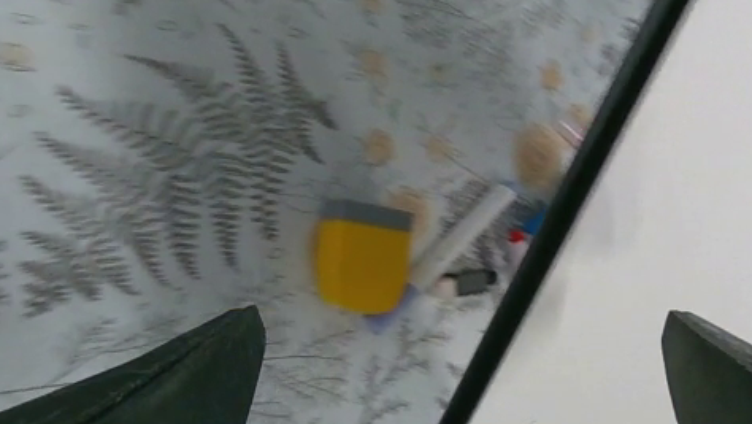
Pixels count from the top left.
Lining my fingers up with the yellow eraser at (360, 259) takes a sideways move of 0.049 m to the left.
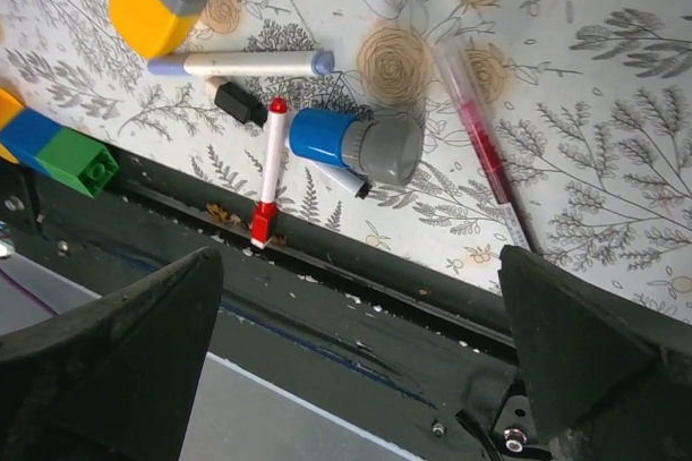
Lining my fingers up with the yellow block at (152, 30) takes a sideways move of 0.115 m to the left.
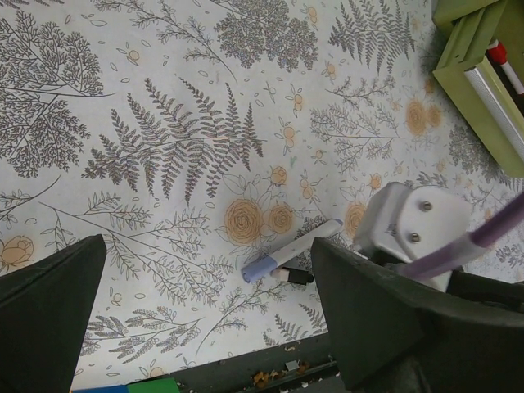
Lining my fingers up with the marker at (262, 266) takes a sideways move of 0.045 m to the right.
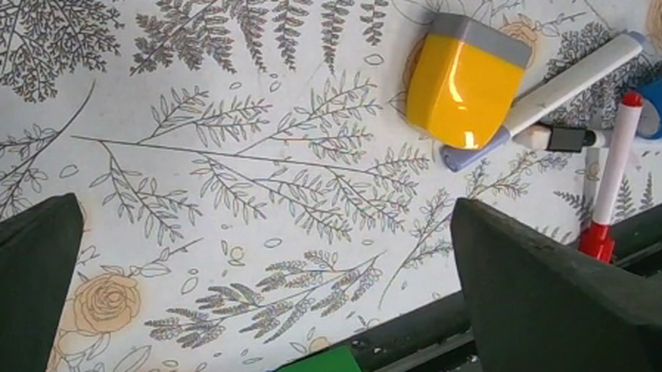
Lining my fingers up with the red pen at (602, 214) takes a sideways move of 0.175 m to the right.
